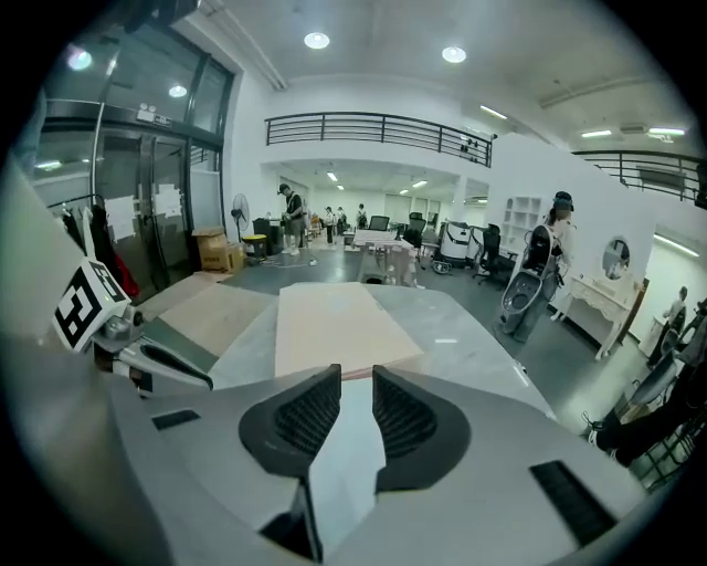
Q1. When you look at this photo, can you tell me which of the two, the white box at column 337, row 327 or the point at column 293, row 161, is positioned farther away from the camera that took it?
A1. The point at column 293, row 161

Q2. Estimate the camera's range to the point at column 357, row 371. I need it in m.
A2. 0.229 m

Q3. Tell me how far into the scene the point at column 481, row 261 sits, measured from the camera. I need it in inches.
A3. 107.3 in

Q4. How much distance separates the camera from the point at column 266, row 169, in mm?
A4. 3823 mm

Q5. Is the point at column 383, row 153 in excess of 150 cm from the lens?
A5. Yes

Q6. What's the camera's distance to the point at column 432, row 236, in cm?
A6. 384.9 cm

